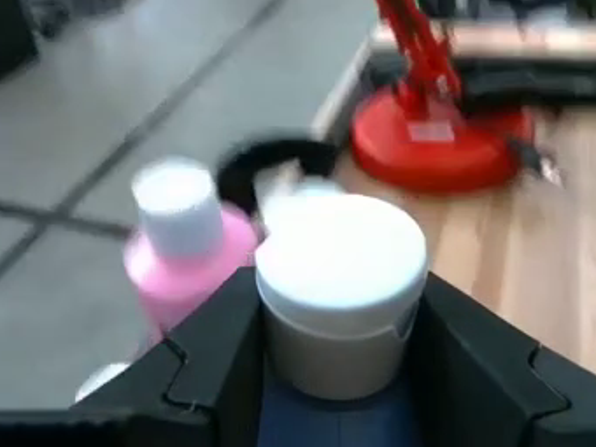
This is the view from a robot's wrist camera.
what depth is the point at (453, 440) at 8.0 centimetres.
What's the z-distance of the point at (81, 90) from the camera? 287.1 centimetres.
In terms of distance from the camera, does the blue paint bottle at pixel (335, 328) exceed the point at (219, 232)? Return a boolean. False
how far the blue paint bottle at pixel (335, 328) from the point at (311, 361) 0.9 centimetres.
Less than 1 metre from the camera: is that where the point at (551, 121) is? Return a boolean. True
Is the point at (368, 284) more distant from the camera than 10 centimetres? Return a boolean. False
